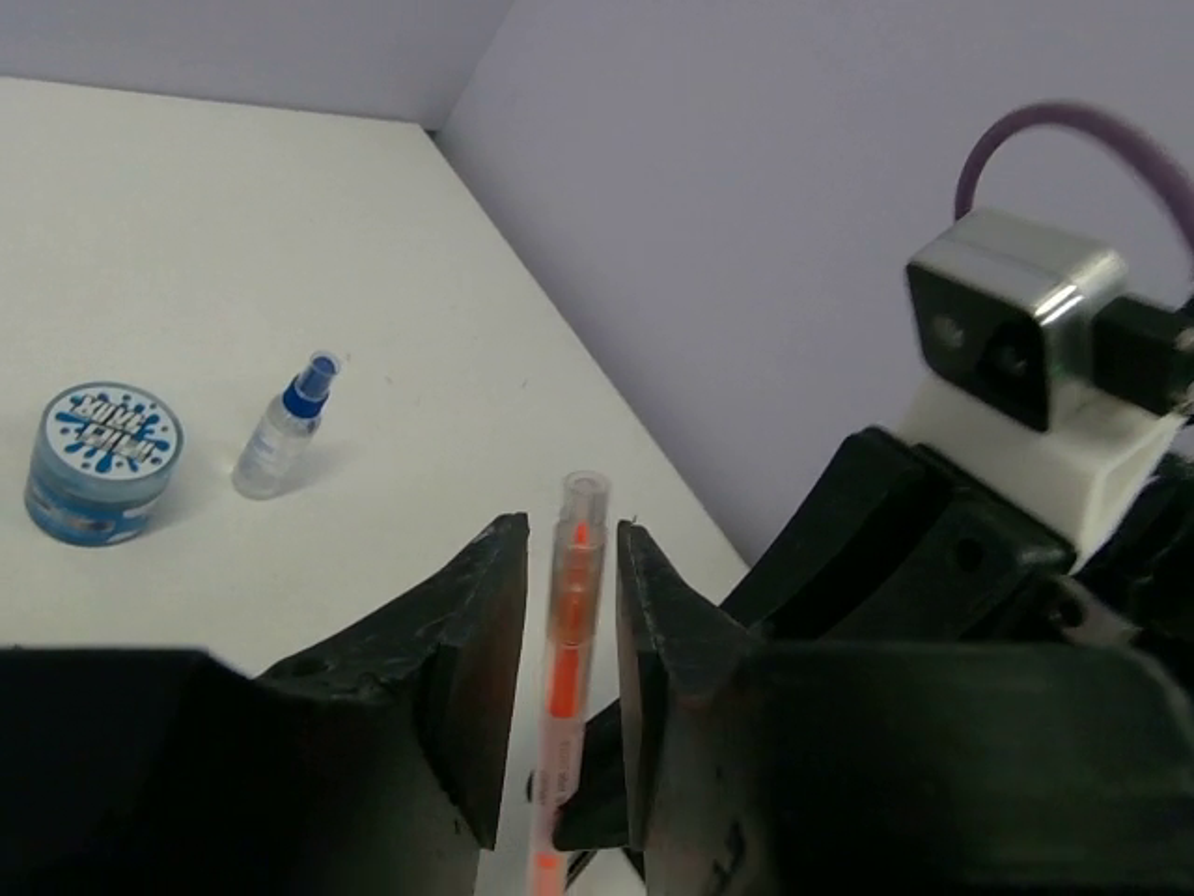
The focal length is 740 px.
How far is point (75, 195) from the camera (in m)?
0.52
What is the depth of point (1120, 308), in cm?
15.2
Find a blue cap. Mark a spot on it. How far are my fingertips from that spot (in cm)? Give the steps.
Where the fingertips would meet: at (567, 536), depth ~ 14.9 cm
Blue cap: at (305, 396), depth ~ 41.8 cm
Ahead = object depth - fingertip depth = 41.8 - 14.9 = 26.9 cm
Right of the fingertips ~ -16.1 cm
Down from the fingertips ~ -5.0 cm
Straight-line distance = sqrt(ahead**2 + right**2 + down**2) = sqrt(26.9**2 + (-16.1)**2 + (-5.0)**2) = 31.7 cm
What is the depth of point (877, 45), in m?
0.63
